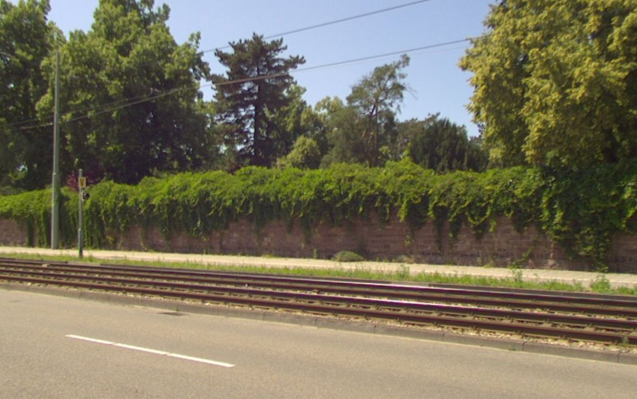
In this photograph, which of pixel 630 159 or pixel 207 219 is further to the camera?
pixel 207 219

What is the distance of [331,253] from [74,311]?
13.6 meters

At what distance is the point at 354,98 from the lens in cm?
5875

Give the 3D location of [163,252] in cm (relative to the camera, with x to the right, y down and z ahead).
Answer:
(-717, 241, 2920)

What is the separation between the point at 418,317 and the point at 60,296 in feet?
24.6

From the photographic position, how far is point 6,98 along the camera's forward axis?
143 ft

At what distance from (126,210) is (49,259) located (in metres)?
4.20

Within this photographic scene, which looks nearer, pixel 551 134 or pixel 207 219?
pixel 551 134

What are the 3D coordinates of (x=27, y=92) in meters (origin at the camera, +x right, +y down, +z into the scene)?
(-20.74, -7.43, 43.98)

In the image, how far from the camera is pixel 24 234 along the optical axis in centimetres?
3569

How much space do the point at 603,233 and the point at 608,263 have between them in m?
0.84

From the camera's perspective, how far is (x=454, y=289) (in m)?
15.7

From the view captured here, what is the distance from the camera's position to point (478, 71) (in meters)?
25.3

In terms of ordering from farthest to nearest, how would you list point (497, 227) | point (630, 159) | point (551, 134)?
point (630, 159), point (497, 227), point (551, 134)

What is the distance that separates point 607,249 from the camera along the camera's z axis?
1891cm

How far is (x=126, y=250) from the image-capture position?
30.7 metres

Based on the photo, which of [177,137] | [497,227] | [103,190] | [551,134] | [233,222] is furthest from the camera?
[177,137]

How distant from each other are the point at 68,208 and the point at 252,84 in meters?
21.2

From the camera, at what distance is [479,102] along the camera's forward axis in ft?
69.3

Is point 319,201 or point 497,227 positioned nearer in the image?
point 497,227

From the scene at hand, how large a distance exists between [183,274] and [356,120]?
4477cm

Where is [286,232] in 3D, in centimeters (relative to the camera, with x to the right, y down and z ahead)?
(-131, 123, 2520)

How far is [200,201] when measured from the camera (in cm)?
2714
